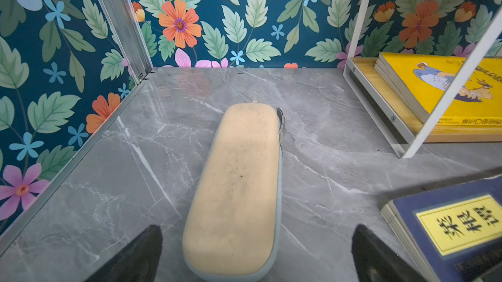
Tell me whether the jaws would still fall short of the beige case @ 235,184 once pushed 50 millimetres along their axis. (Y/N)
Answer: Y.
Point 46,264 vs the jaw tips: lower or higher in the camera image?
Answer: Lower.
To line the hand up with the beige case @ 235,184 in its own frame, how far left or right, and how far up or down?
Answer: Left by 17 millimetres and down by 27 millimetres.
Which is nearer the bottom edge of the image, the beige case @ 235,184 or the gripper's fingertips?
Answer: The gripper's fingertips.
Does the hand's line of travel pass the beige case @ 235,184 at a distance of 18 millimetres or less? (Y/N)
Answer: N.
